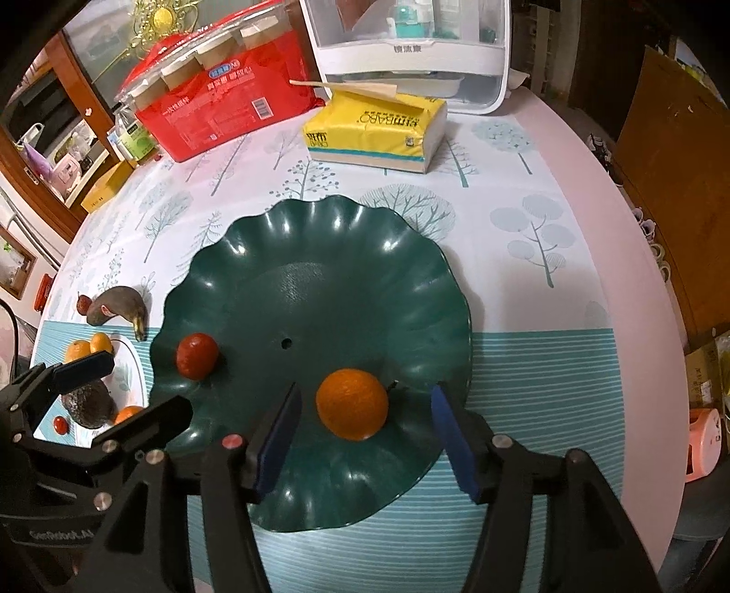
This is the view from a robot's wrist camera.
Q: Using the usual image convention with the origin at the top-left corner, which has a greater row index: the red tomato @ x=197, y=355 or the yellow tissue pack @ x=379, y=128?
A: the red tomato
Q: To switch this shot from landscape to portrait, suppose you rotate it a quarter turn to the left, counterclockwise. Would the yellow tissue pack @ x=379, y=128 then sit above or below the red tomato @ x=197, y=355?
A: above
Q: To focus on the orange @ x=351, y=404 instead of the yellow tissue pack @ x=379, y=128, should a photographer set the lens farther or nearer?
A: nearer
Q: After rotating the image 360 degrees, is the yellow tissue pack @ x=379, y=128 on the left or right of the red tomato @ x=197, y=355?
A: right
